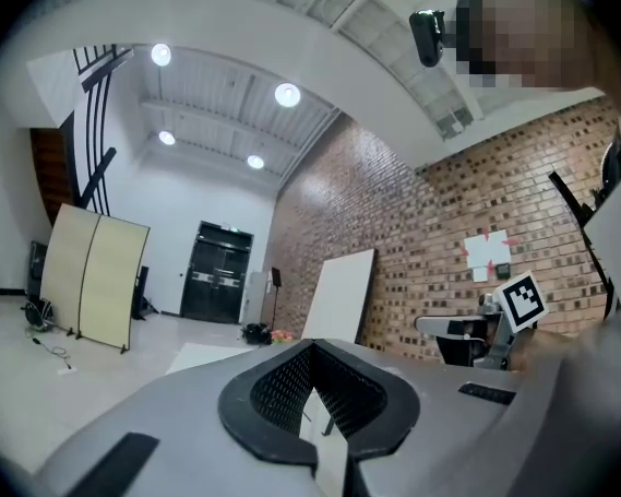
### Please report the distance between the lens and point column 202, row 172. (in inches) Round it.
210 inches

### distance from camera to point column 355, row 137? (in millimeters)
2603 millimeters

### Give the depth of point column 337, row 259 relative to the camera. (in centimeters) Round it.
211 centimeters

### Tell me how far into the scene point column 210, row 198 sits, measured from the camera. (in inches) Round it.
211 inches

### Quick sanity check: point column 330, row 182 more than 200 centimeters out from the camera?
Yep

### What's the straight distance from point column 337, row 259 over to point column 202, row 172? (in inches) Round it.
247 inches

